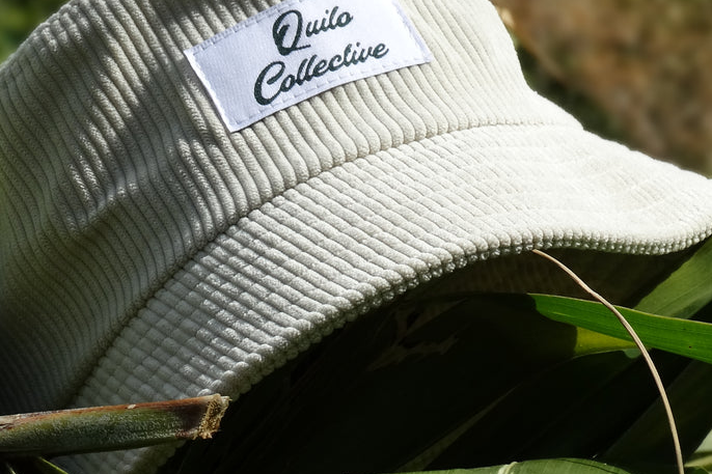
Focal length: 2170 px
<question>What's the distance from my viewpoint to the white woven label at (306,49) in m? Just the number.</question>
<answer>0.701</answer>
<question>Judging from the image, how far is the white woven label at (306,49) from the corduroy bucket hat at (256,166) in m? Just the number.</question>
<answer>0.044</answer>
